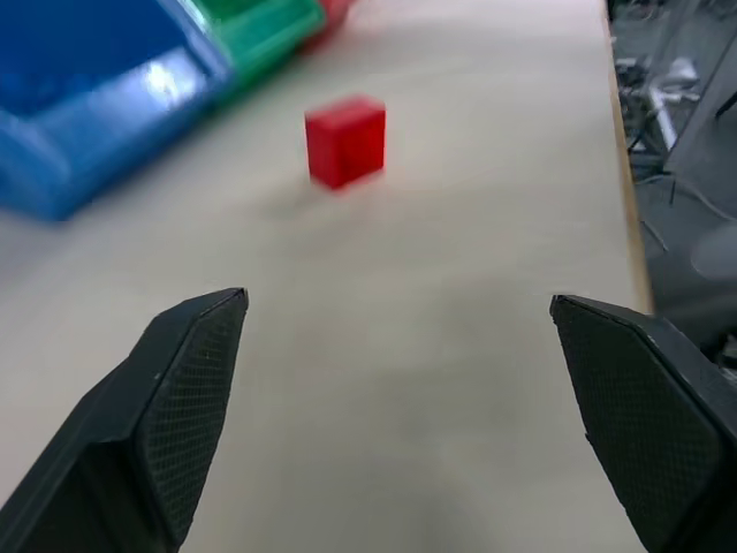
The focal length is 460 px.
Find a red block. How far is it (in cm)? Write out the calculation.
Position in the image: (347, 131)
Endpoints: (346, 100), (346, 184)
Size in the image = 184 - 100 = 84 px
Real size ~ 3.8 cm
Distance = focal length * real size / size in the image = 460 * 3.8 / 84 = 20.8 cm
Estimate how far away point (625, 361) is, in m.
0.075
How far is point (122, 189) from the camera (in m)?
0.215
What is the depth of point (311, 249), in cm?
18.1
